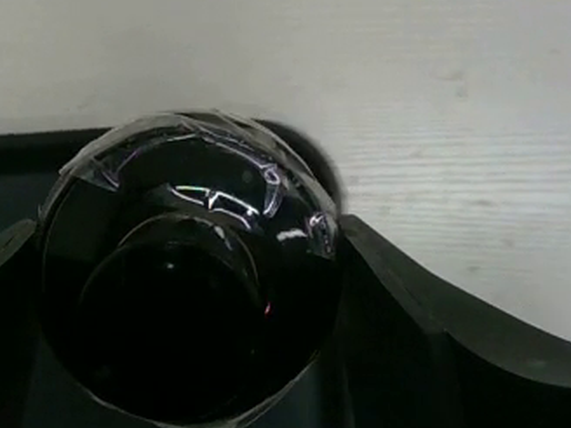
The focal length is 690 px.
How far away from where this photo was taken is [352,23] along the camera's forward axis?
1.047ft

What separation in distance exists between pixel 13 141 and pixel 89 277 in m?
0.203

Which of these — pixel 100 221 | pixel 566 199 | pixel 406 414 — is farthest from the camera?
pixel 566 199

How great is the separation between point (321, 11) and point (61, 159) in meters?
0.139

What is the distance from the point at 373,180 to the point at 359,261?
7.74 inches

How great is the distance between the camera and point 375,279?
0.109 metres

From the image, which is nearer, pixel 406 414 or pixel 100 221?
pixel 406 414

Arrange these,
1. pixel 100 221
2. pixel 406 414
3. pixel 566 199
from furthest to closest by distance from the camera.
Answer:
pixel 566 199
pixel 100 221
pixel 406 414

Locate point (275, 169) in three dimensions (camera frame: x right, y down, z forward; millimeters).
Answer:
(-2, -8, 127)

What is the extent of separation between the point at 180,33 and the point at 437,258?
156 millimetres

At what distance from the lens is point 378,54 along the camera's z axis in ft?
1.042

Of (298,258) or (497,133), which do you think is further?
(497,133)

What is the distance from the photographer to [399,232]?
1.014 ft

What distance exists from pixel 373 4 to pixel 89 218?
238mm

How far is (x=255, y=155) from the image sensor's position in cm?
12.5

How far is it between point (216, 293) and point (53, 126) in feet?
0.767

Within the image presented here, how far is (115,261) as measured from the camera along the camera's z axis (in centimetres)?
10.5

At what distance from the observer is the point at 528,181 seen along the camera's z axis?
1.024 feet

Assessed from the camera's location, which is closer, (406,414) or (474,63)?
(406,414)

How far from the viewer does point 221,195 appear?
0.388ft

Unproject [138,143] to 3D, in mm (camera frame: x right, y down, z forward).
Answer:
(-26, -13, 120)

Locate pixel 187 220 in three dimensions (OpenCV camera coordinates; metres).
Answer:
(-0.016, 0.001, 0.110)

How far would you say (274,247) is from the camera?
0.121m
